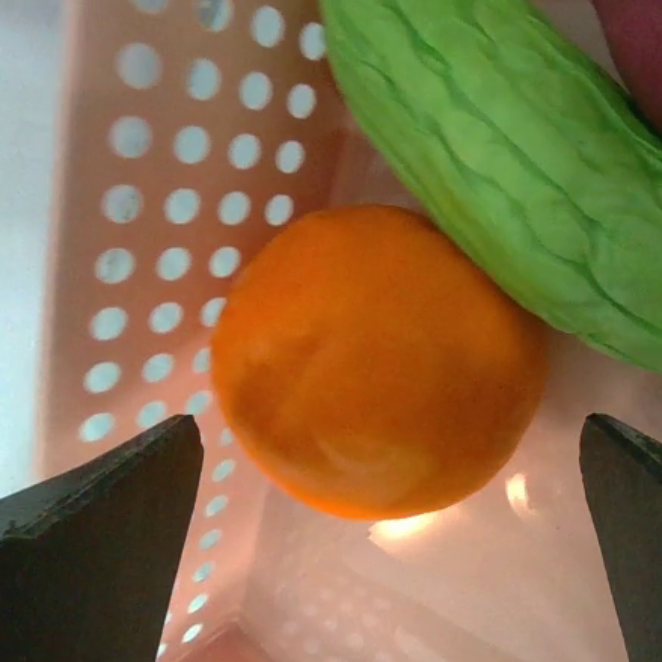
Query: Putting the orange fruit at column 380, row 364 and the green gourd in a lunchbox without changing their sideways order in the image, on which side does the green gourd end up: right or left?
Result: right
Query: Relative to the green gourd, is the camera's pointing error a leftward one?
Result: yes
